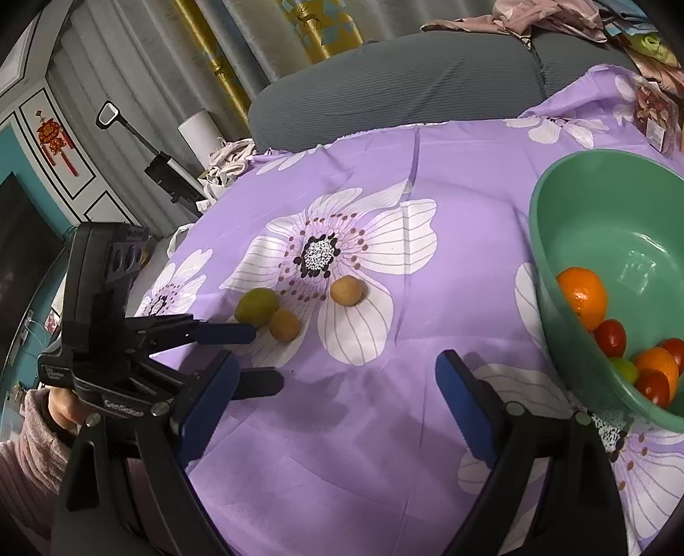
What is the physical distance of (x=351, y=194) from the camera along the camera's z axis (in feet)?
1.081

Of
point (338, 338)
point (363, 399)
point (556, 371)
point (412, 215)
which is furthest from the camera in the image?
point (412, 215)

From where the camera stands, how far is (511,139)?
308 millimetres

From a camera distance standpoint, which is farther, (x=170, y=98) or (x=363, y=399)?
(x=170, y=98)

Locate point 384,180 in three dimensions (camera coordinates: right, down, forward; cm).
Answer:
(5.6, -12.9, 33.6)

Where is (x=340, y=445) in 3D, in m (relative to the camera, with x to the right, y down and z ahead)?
(-0.001, 0.105, 0.146)

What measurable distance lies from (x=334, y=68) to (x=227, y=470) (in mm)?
744

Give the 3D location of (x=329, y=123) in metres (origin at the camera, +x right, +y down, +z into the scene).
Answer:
(-0.029, -0.373, 0.575)

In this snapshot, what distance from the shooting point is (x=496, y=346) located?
0.127 meters

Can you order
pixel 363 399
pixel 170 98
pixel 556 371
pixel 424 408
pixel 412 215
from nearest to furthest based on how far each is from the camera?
pixel 556 371 → pixel 424 408 → pixel 363 399 → pixel 412 215 → pixel 170 98

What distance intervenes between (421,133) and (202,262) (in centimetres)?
43.7

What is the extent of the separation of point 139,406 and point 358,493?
12.4cm

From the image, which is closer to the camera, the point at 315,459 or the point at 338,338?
the point at 315,459

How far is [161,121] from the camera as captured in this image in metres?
1.104

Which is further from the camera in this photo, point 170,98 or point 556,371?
point 170,98

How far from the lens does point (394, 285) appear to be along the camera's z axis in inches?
8.70

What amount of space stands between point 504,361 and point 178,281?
0.459m

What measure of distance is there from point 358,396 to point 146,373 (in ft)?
0.446

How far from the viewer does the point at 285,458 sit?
0.477 ft

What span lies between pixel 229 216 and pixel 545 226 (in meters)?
0.499

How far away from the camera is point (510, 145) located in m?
0.298

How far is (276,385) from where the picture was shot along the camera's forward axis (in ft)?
0.495

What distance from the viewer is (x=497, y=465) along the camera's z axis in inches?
1.87
